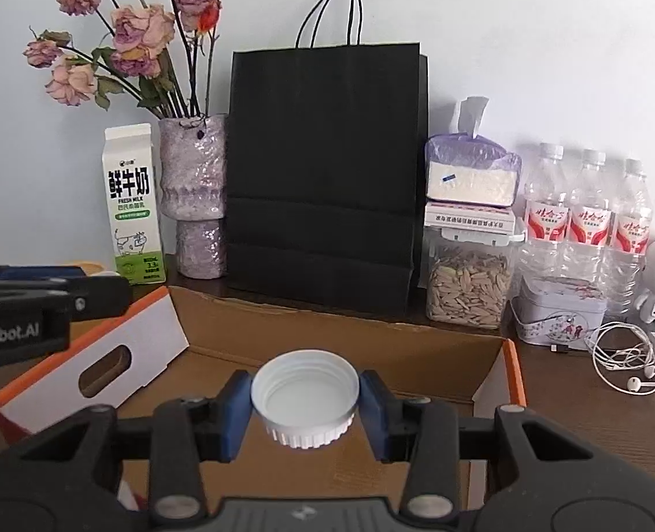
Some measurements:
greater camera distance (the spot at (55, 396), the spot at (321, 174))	spot at (321, 174)
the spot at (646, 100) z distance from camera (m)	0.432
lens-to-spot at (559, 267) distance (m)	0.501
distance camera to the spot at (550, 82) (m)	0.476
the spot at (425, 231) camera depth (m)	0.483
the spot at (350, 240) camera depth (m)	0.519
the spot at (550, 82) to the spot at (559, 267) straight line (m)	0.244
